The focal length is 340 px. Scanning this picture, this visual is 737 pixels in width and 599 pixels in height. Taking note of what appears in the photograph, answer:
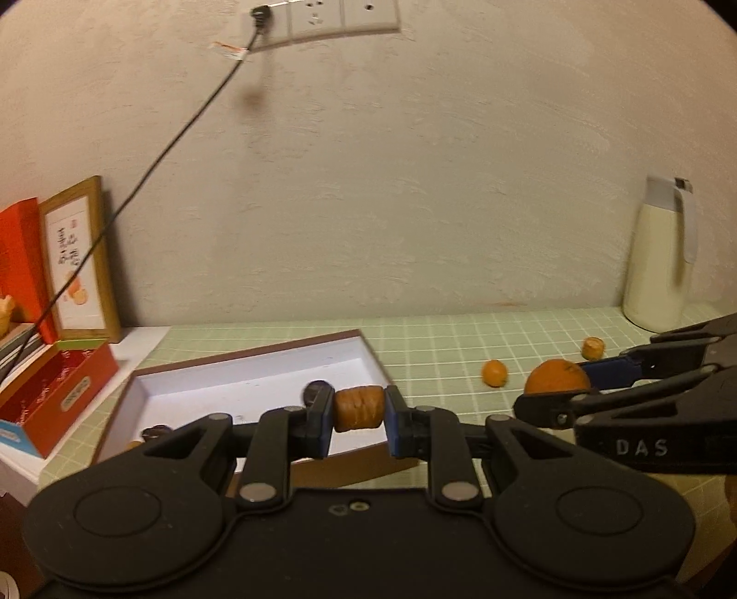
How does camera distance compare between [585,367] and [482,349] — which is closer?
[585,367]

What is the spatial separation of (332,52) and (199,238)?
40.6 cm

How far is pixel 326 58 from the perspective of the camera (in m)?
0.437

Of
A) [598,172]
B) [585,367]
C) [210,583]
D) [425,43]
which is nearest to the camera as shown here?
[210,583]

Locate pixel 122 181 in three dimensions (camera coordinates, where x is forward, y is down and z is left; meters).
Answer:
(0.534, -0.266, 0.488)

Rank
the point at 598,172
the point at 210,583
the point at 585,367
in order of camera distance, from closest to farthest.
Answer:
1. the point at 210,583
2. the point at 585,367
3. the point at 598,172

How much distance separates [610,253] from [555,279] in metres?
0.135

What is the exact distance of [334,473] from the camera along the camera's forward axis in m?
0.272

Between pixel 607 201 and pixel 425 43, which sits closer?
pixel 425 43

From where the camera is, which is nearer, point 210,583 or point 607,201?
point 210,583

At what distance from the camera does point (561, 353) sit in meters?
0.438

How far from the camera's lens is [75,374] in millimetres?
375

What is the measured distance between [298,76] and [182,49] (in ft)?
0.817

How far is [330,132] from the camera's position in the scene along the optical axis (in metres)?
0.493

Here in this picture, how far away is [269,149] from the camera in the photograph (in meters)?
0.509

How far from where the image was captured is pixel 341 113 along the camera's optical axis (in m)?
0.478

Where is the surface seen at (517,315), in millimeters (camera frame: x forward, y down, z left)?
(554, 5, -272)

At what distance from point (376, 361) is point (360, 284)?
0.227 m

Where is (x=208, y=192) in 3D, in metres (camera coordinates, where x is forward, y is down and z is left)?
(0.543, -0.215, 0.274)

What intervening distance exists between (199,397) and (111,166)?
52.2 centimetres

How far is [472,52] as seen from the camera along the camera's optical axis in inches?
16.32

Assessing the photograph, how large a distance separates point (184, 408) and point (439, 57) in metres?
0.641

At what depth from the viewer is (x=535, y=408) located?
164 mm
